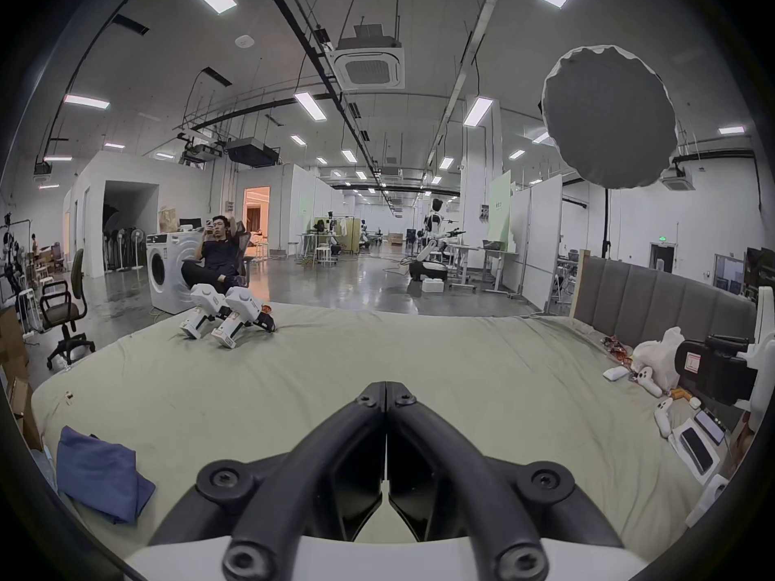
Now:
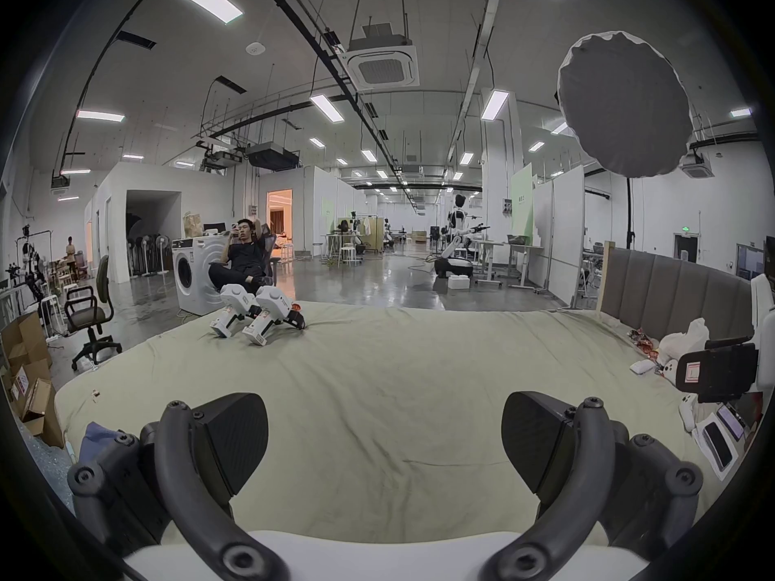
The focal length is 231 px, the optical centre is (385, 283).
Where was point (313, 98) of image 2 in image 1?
[297, 95]
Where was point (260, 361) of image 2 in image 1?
[229, 364]
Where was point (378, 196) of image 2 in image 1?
[356, 197]
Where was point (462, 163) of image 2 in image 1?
[442, 167]
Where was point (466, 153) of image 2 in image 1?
[446, 157]
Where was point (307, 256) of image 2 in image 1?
[282, 255]
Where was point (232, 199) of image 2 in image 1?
[209, 194]
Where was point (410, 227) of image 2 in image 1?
[387, 229]
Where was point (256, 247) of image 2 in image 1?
[230, 245]
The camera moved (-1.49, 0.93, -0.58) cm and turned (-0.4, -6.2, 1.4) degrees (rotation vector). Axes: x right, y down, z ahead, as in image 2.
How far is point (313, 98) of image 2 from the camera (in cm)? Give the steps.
In image 1: (297, 95)
Lens distortion: too large to triangulate
Estimated depth ≈ 319.2 cm
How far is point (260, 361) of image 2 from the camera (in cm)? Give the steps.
In image 1: (229, 364)
Lens distortion: too large to triangulate
Estimated depth ≈ 55.9 cm
